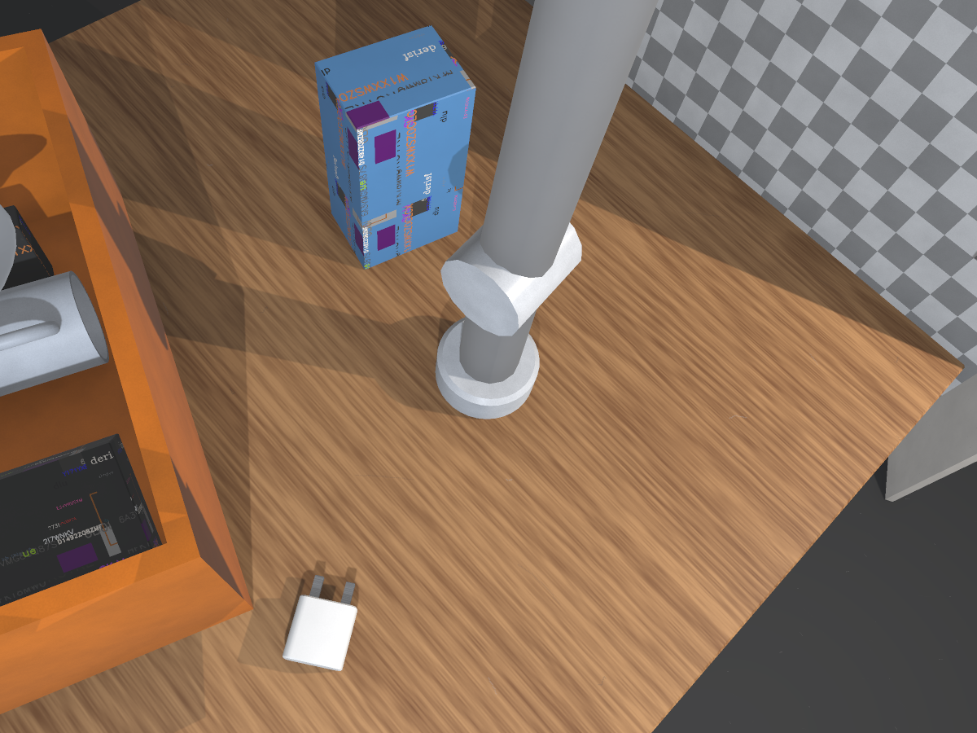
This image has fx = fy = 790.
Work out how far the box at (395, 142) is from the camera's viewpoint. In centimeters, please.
55.0 centimeters

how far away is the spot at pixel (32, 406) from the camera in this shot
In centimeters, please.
58.7 centimeters

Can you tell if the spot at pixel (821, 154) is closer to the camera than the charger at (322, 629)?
Nope

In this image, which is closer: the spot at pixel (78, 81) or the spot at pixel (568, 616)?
The spot at pixel (568, 616)

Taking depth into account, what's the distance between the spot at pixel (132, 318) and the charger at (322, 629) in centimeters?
23.4 centimeters

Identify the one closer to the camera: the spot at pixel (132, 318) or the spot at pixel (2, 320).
The spot at pixel (132, 318)

